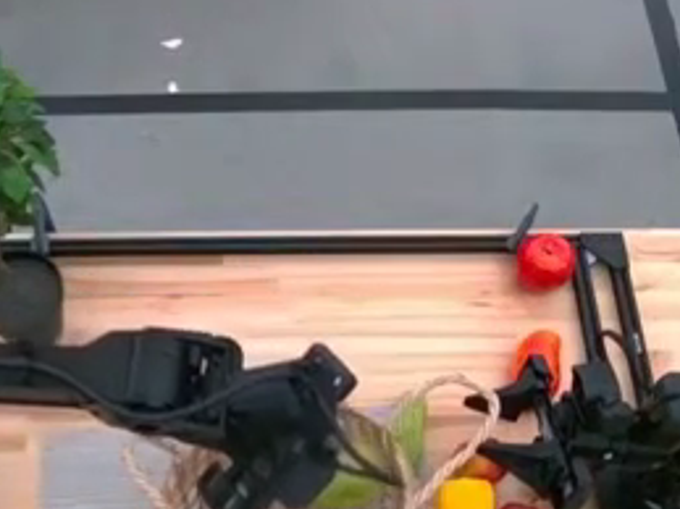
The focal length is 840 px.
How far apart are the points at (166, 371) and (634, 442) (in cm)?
49.7
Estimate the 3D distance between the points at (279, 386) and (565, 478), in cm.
34.8
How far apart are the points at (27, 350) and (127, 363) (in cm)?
8.1
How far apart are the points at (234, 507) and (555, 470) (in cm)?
30.5
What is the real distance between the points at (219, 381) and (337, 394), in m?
0.134
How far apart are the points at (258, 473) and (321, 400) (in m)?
0.109
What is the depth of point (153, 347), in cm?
62.0
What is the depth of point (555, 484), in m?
0.807
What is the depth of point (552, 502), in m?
0.813
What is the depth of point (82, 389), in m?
0.614
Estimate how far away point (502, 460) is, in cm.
81.7
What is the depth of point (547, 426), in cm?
85.0
